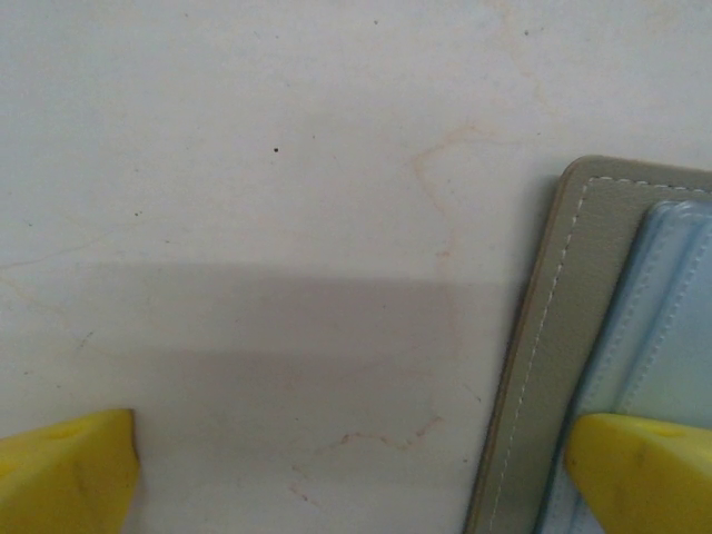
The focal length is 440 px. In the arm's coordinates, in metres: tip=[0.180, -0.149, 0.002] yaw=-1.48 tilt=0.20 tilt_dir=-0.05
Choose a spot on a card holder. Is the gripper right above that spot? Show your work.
Card holder: pixel (556, 334)
Going straight down, the gripper lands at: (363, 429)
Error right in the picture ≈ 0.034 m
Error up in the picture ≈ 0.025 m
Picture right, in the arm's axes = (cos(yaw), sin(yaw)) = (cos(-1.48), sin(-1.48)) = (0.091, -0.996)
Picture up, in the arm's axes = (-sin(yaw), cos(yaw)) = (0.996, 0.091)
Move = error right × picture right + error up × picture up = 0.034 × (0.091, -0.996) + 0.025 × (0.996, 0.091) = (0.028, -0.032) m
Target = tip + move = (0.180, -0.149) + (0.028, -0.032) = (0.208, -0.181) m
Length of the move = √(0.028² + (-0.032)²) = 0.043 m
Lined up (within 0.02 m)? 0.043 ≥ 0.02, so no
